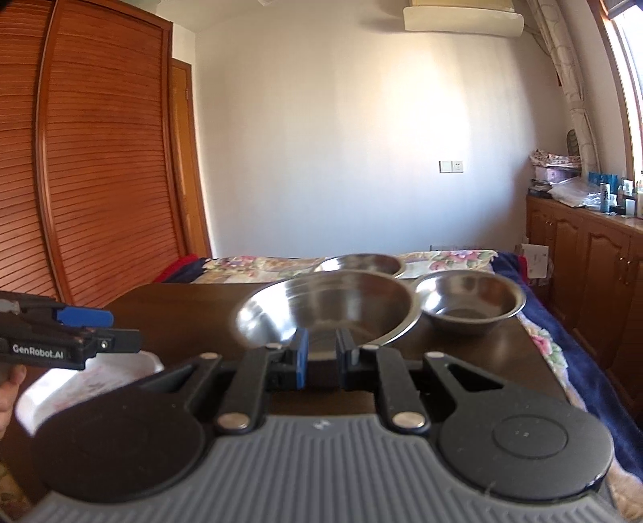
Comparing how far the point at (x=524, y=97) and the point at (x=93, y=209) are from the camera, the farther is the point at (x=524, y=97).
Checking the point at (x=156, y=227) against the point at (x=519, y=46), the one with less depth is the point at (x=156, y=227).
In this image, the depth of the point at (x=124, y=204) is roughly 98.8 centimeters.
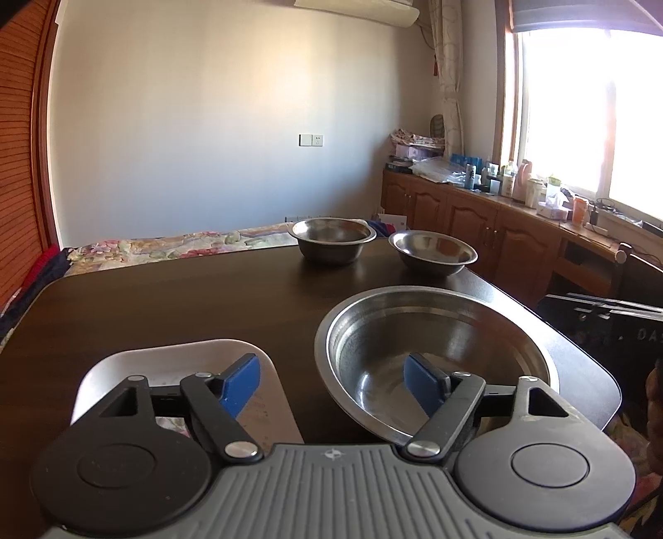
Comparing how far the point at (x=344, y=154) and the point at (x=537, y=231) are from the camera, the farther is the point at (x=344, y=154).
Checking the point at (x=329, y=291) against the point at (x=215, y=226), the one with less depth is the point at (x=329, y=291).
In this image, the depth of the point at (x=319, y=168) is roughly 210.4 centimeters.
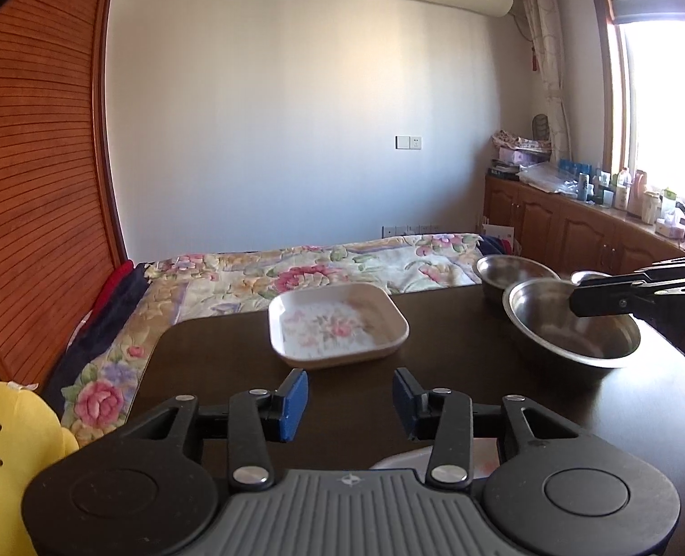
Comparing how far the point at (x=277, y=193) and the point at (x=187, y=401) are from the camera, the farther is the point at (x=277, y=193).
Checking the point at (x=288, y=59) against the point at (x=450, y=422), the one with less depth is the point at (x=450, y=422).
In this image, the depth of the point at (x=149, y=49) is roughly 146.1 centimeters.
